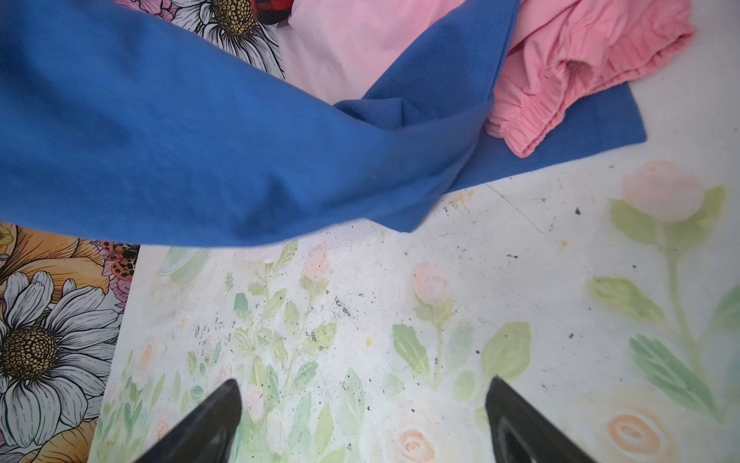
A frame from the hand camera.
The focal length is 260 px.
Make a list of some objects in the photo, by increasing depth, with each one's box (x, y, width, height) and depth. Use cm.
- pink garment: [486, 0, 209, 157]; 18.9 cm
- pink garment: [278, 0, 186, 104]; 29.0 cm
- sunflower print fabric: [113, 0, 171, 79]; 50.6 cm

